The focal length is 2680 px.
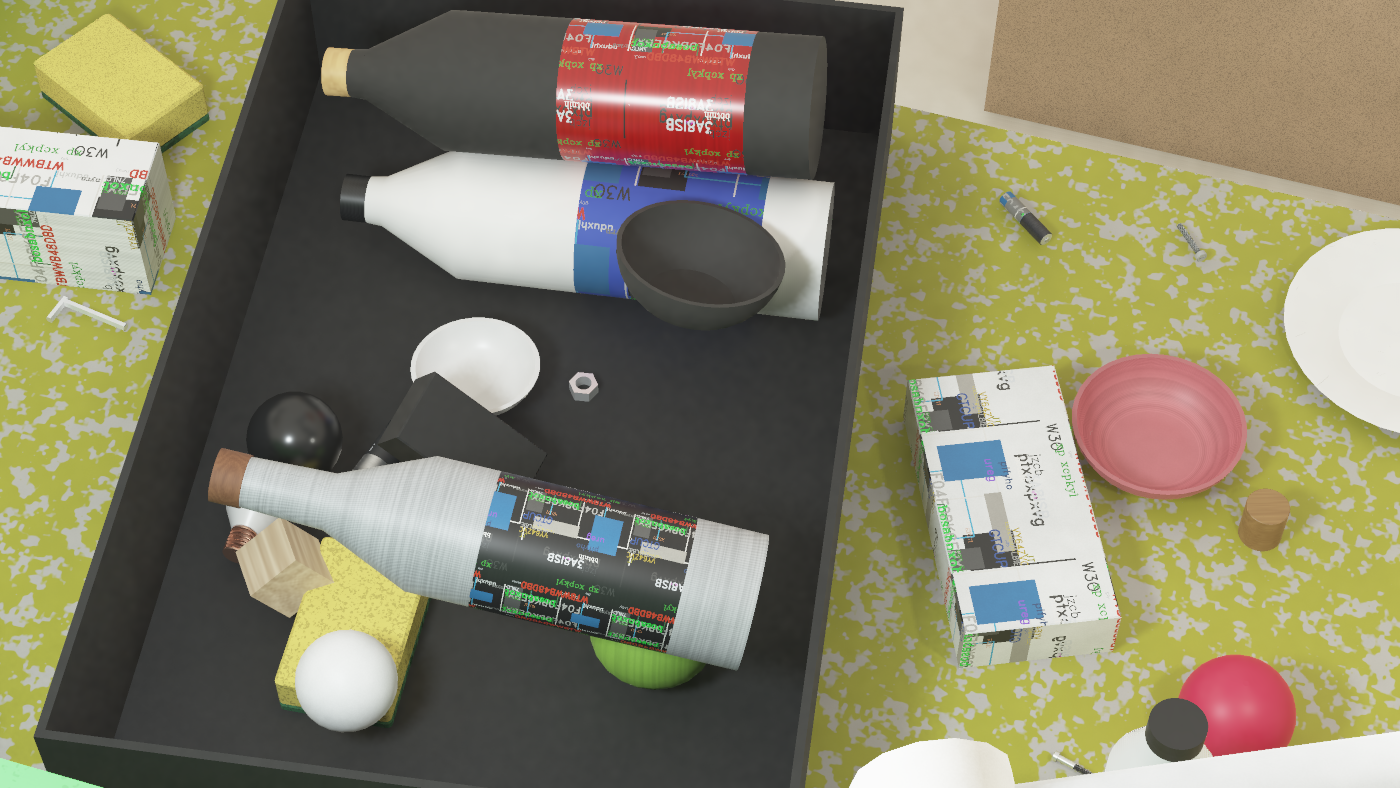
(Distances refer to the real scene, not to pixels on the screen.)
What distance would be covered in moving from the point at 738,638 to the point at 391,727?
0.234 meters

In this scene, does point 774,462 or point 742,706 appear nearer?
point 742,706

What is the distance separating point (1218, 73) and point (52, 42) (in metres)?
1.302

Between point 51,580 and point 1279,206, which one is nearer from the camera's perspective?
point 51,580

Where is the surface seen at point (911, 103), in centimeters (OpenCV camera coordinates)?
(22.7, -31.2, 287.6)

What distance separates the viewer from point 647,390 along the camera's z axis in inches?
66.36

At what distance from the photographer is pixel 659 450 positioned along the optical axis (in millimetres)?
1658

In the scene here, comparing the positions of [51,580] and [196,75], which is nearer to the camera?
[51,580]

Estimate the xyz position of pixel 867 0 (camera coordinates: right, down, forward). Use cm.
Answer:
(18.6, -43.6, 296.8)

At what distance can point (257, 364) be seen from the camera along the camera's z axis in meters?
1.695

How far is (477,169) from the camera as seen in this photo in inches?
66.07

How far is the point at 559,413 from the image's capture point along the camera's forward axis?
1.674 metres

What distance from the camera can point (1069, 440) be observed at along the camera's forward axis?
1621mm

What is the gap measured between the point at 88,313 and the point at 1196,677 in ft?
2.411

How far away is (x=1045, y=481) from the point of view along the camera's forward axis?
1.602 metres

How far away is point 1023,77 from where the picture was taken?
9.215ft

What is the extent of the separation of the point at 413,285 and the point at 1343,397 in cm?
59.5
